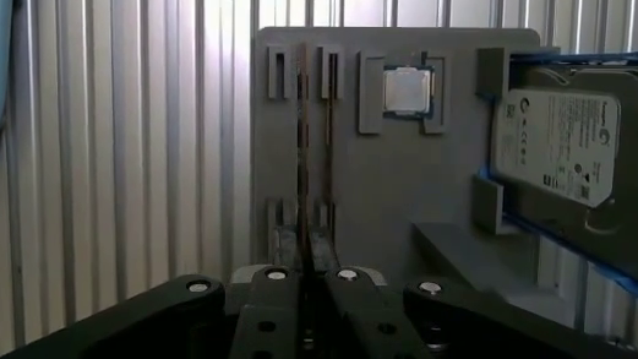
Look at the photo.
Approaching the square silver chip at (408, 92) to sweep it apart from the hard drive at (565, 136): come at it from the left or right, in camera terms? right
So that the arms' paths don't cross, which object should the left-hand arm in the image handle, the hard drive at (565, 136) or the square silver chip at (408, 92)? the square silver chip
